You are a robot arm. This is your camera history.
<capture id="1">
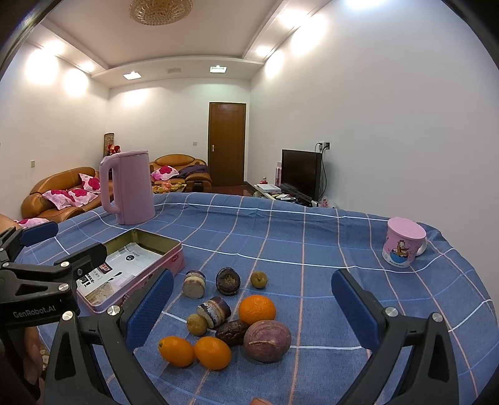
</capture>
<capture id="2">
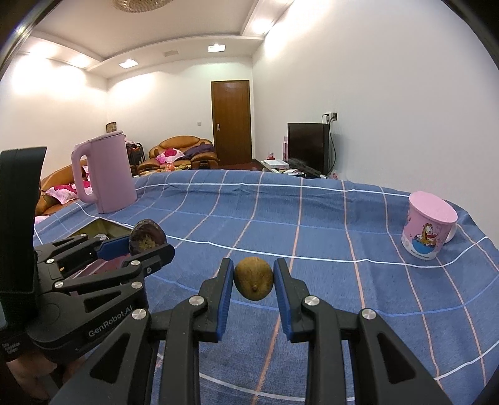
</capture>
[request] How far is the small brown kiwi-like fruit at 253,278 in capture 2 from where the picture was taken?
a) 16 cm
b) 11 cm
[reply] b)
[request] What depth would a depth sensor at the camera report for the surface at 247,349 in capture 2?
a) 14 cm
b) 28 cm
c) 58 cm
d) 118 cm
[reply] a)
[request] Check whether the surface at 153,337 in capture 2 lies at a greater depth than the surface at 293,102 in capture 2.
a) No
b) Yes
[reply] a)
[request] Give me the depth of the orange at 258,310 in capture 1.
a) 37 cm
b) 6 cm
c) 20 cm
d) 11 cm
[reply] c)
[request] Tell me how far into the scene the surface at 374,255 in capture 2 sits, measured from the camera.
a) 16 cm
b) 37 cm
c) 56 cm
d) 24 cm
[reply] d)
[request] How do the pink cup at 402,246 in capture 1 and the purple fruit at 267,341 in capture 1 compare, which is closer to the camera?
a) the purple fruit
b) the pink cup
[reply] a)
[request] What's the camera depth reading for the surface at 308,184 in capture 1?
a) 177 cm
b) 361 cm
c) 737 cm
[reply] a)
